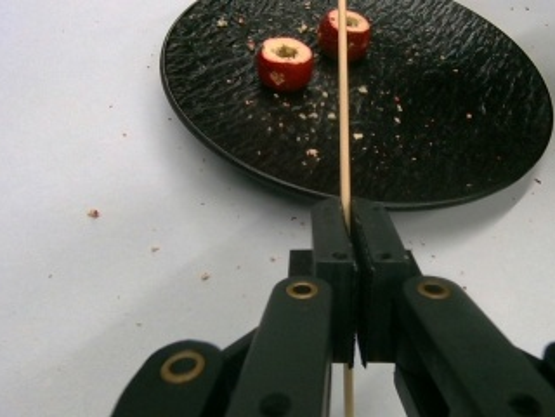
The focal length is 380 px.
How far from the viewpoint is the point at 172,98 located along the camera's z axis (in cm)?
17.1

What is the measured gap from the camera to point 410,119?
19.2 cm

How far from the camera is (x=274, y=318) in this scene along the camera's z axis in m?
0.06

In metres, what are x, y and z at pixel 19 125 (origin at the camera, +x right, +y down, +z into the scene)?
(-0.124, -0.040, 0.190)

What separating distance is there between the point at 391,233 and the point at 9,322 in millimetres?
131

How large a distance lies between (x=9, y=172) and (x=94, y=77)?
7.3 cm

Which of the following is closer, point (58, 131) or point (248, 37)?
point (58, 131)

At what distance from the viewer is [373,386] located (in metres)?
0.12

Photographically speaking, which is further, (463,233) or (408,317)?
(463,233)

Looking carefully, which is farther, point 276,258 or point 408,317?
point 276,258

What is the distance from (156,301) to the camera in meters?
0.14

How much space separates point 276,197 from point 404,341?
0.352ft

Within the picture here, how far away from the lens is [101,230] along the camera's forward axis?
0.515 ft

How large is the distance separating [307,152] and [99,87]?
124 millimetres

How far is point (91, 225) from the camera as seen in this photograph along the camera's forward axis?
0.16 meters

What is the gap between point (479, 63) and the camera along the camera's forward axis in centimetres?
21.7

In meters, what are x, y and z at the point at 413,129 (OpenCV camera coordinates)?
(0.070, -0.040, 0.187)
